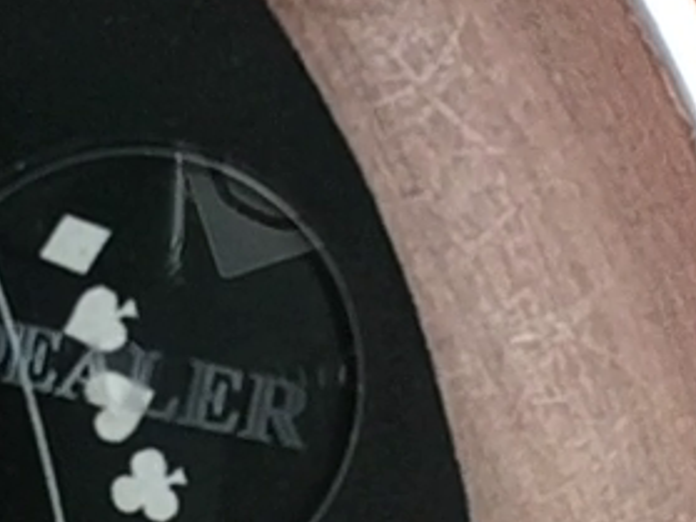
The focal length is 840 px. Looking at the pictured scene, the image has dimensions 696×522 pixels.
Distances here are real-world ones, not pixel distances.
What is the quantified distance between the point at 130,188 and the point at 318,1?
40 millimetres

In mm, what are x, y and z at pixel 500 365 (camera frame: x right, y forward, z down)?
(20, 111, 14)

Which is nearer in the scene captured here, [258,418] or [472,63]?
[258,418]

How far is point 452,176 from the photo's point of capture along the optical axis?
0.116 meters

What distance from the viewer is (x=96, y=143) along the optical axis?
4.26 inches

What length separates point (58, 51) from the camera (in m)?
0.115

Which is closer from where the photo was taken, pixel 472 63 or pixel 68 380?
pixel 68 380

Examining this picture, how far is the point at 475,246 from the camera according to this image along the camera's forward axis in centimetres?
11.4

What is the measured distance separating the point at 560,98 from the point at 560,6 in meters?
0.016

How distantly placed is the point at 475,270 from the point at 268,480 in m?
0.039

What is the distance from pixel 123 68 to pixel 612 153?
71 mm

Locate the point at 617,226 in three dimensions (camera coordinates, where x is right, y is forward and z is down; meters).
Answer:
(0.038, 0.116, -0.005)

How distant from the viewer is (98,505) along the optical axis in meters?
0.096

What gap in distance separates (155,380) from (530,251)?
0.053 m

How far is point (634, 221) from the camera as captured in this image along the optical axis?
0.117m

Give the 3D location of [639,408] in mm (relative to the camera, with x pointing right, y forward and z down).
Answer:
(41, 111, 19)

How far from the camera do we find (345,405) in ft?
0.337

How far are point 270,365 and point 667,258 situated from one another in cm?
5.9

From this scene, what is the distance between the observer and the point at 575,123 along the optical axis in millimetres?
119

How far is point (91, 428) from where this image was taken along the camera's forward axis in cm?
9.8
